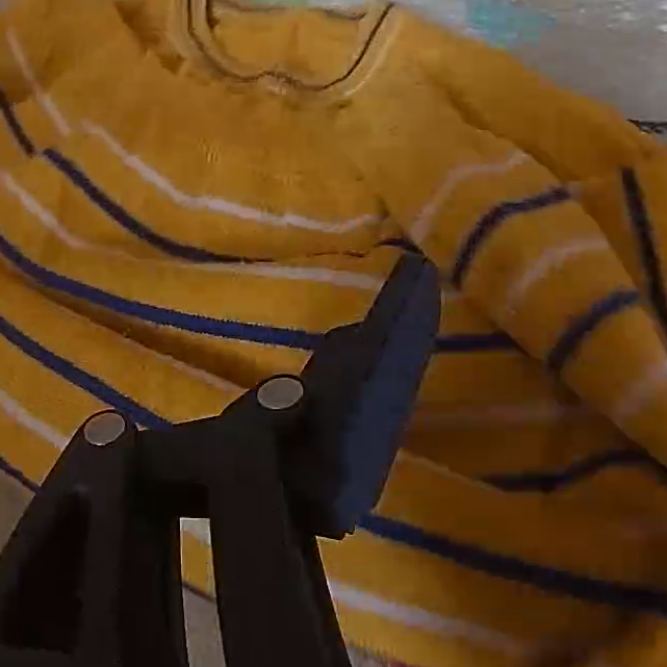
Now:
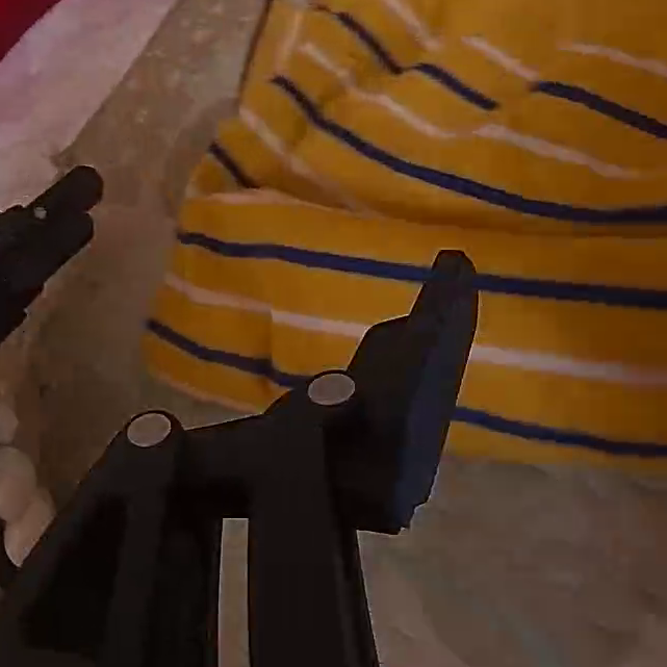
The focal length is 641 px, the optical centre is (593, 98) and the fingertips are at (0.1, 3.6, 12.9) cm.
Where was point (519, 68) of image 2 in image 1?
[70, 131]
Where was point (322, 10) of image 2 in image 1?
out of view
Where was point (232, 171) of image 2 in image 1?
out of view
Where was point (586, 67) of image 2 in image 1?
[87, 145]
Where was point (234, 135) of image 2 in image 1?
out of view
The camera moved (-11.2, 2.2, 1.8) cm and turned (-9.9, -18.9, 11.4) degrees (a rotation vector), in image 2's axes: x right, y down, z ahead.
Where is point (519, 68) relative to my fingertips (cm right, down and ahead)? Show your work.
Match in image 1: (70, 131)
Lens distortion: too large to triangulate
Estimated depth ~ 25.1 cm
Right of the camera = (x - centre x) * depth / focal length = (519 - 593) * 25.1 / 641 = -2.9 cm
Down from the camera = (y - centre y) * depth / focal length = (68 - 98) * 25.1 / 641 = -1.2 cm
Offset = (right, down, depth) - fingertips = (-2.9, -1.2, 25.1) - (0.1, 3.6, 12.9) = (-3.0, -4.8, 12.2) cm
Would closing now pinch that exact spot? no
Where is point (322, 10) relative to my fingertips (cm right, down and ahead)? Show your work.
Match in image 1: out of view, so can't triangulate
Estimated depth ~ 28.7 cm
Right of the camera ~ -13.1 cm
Down from the camera ~ -4.2 cm
Offset = (right, down, depth) - fingertips = (-13.1, -4.2, 28.7) - (0.1, 3.6, 12.9) = (-13.2, -7.8, 15.8) cm
Would closing now pinch that exact spot? no
